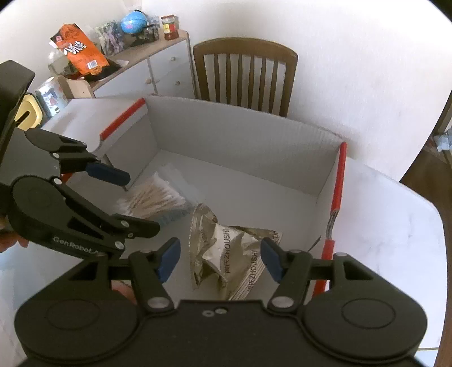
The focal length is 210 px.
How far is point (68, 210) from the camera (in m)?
0.110
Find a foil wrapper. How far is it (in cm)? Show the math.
Pixel: (226, 251)
Endpoints: (189, 242), (263, 270)
Size in pixels = √((263 - 189)² + (270 - 242)²) = 79 px
Physical size ≈ 8.1 cm
Depth = focal length · physical size / size in pixels = 210 · 8.1 / 79 = 21.5 cm
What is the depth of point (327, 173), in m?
0.238
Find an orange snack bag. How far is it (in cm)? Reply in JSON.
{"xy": [80, 52], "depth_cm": 46.8}
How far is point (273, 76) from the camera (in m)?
0.807
